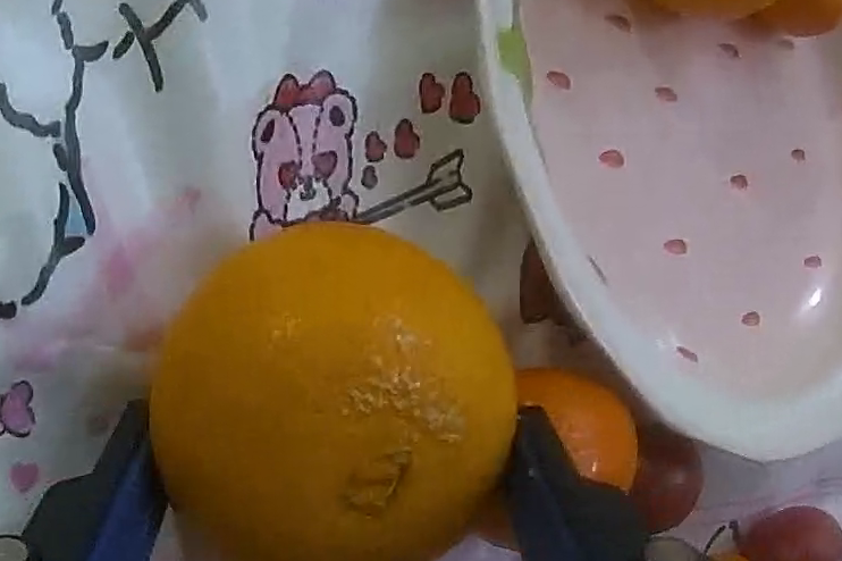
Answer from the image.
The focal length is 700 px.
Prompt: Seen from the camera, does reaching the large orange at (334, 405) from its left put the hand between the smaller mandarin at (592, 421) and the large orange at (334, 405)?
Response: no

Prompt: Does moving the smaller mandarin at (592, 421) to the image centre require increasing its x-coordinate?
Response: no

